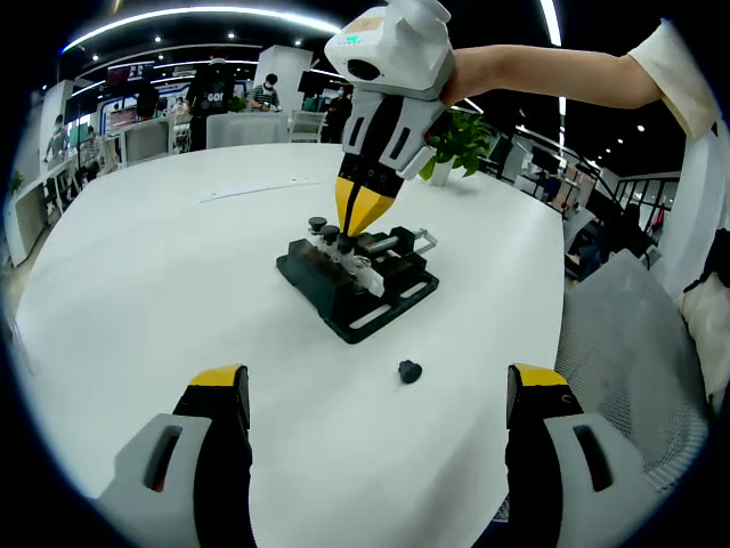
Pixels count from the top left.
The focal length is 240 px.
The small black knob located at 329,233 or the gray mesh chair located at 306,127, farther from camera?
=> That's the gray mesh chair.
